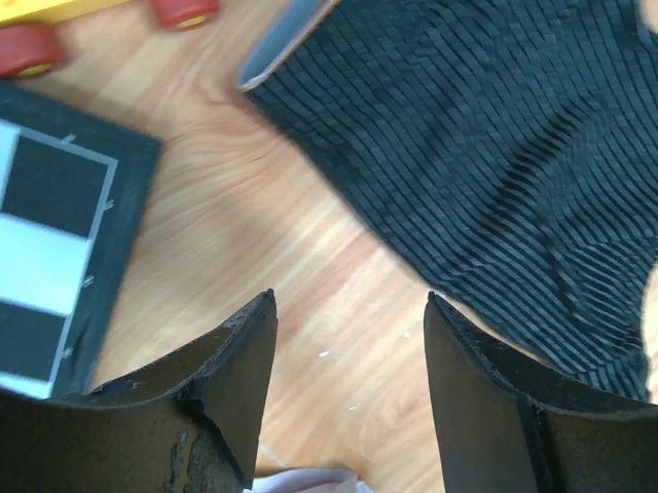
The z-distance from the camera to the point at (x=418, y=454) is 27.2 cm.
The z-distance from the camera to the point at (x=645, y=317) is 26.9 cm.
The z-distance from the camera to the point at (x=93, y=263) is 19.5 cm.
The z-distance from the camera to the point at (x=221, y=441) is 8.4 cm.
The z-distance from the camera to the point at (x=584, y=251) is 23.0 cm.
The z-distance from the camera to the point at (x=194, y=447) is 7.0 cm.
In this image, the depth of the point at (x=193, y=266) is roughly 22.3 cm.
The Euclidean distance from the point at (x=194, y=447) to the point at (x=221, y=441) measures 1.5 cm.
